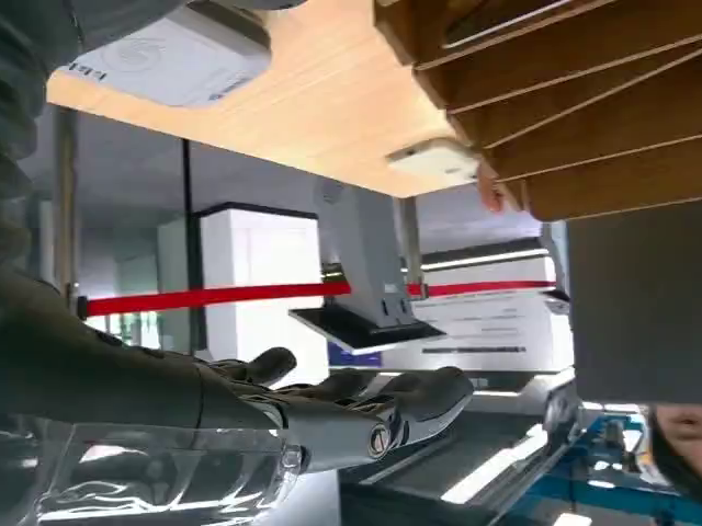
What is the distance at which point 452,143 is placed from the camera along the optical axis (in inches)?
20.28

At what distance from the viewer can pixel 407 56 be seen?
0.170 m

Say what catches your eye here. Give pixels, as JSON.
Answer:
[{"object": "sensor", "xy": [172, 56]}, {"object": "box", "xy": [643, 99]}]

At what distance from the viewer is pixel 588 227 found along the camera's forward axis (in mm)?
313

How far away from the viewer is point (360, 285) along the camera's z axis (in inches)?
56.00

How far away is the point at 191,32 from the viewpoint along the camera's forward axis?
9.73 inches

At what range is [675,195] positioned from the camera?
20.1 cm
